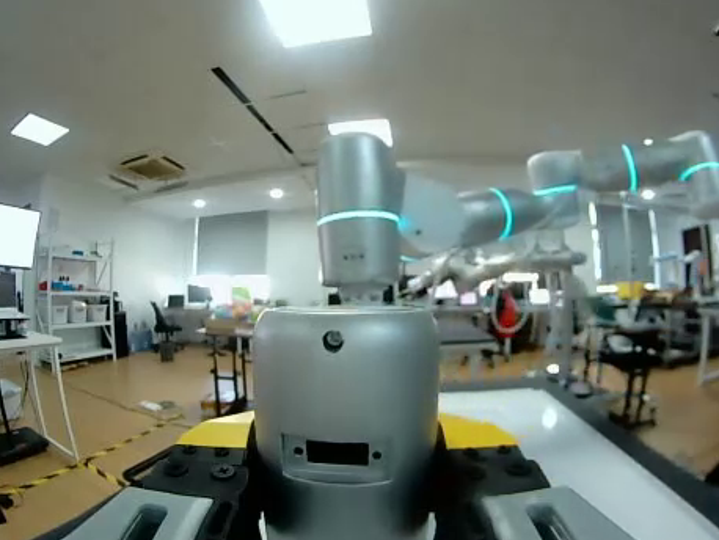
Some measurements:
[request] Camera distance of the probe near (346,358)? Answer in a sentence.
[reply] From the lens, the probe near (346,358) is about 0.071 meters away.
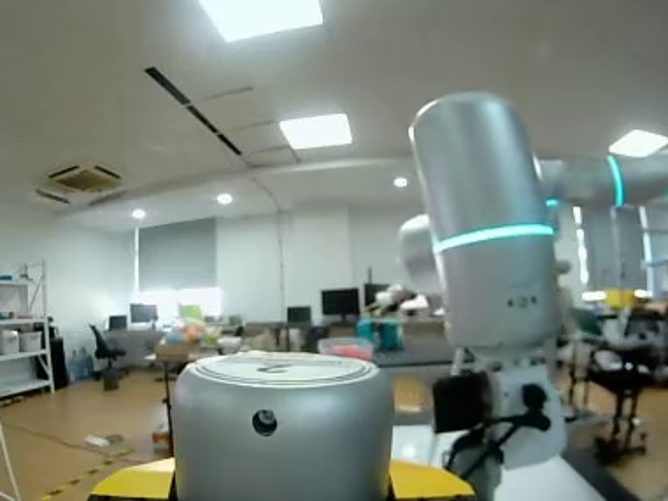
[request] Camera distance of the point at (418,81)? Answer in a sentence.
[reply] From the lens, the point at (418,81) is about 2.655 meters away.
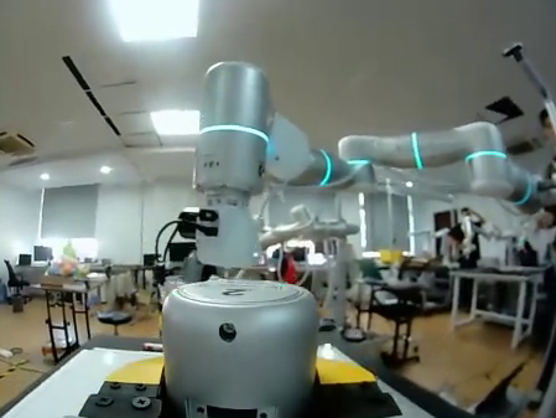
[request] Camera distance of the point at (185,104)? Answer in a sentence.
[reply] From the lens, the point at (185,104) is about 2.722 meters away.
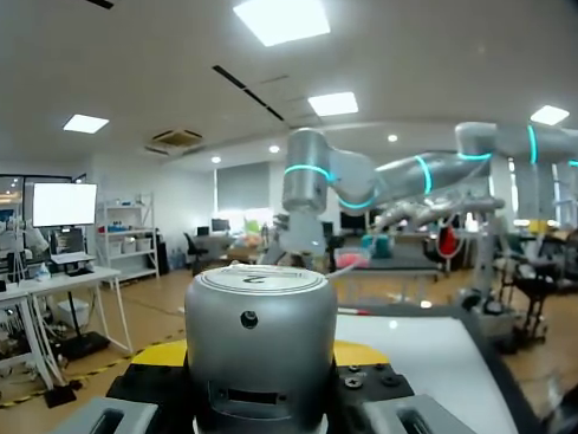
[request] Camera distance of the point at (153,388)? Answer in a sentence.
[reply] From the lens, the point at (153,388) is about 0.055 meters away.
